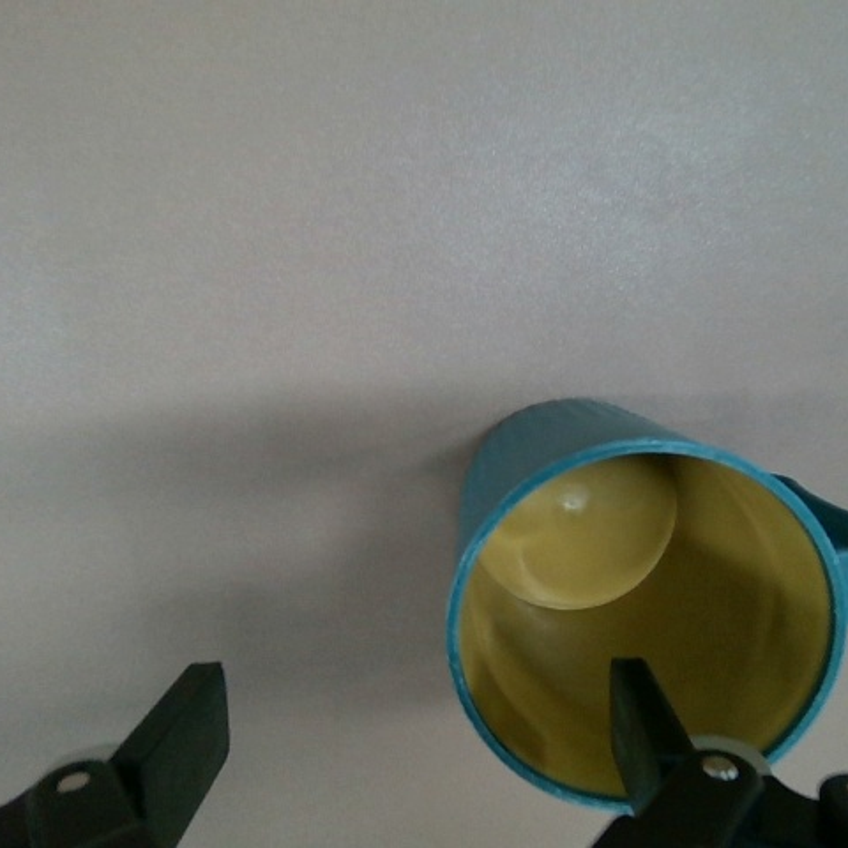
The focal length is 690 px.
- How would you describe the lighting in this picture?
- Dim, with soft shadows
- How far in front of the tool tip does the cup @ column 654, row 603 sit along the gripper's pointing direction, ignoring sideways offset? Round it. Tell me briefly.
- That'd be 5 cm.
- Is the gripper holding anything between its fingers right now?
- No, nothing is gripped
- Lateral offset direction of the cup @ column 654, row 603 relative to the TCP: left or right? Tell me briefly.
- Right, I think.
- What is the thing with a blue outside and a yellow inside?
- It is a mug with a handle.
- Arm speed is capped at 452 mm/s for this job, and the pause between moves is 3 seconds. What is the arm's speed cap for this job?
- 452 mm/s
